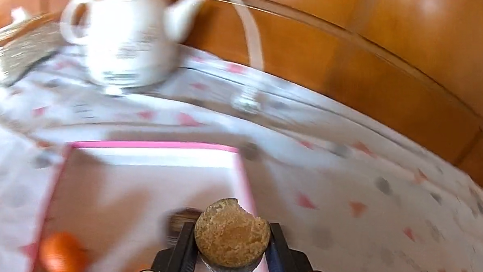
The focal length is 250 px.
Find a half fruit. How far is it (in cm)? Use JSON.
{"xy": [232, 238], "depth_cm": 10.4}
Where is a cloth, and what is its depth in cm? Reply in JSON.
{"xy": [374, 190], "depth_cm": 32.7}
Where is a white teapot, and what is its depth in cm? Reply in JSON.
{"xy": [131, 31], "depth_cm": 29.4}
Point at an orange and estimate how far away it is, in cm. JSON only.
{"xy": [64, 255], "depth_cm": 14.5}
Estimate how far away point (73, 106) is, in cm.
31.3
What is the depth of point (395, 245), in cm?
26.8
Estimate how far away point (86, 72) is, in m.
0.381
